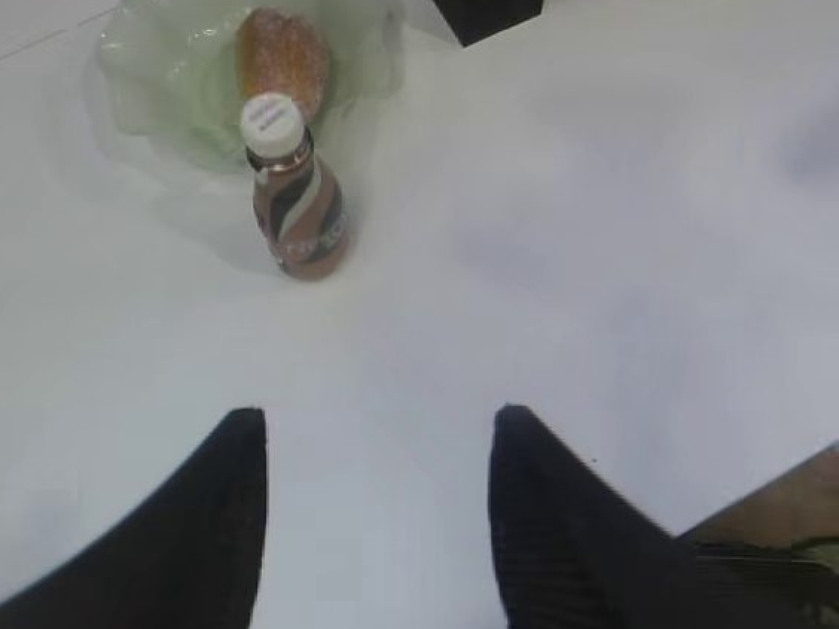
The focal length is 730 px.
### Would a 3 inches slot accommodate the brown white-capped coffee bottle widthwise?
Yep

### Is the white cap more than 3 inches in width?
Nope

### how far away is the bread from the camera in this shot
(Unit: inches) A rough figure will do. Leave out the unit.
21

